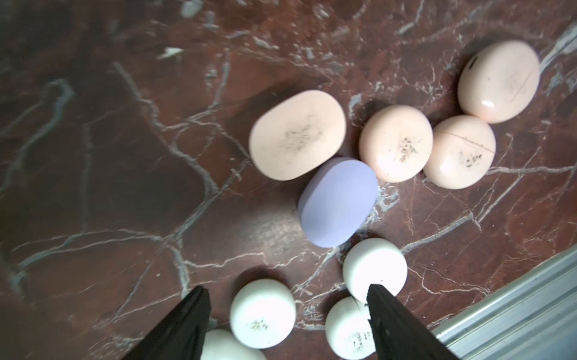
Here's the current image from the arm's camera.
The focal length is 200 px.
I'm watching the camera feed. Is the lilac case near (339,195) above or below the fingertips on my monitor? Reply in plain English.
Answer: In the photo, the lilac case near (339,195) is above the fingertips.
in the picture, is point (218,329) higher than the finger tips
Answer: No.
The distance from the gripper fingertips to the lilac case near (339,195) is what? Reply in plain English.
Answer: Estimated at 6.2 centimetres.
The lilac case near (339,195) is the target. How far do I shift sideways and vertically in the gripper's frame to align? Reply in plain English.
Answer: Move 3.3 centimetres right and 2.1 centimetres up.
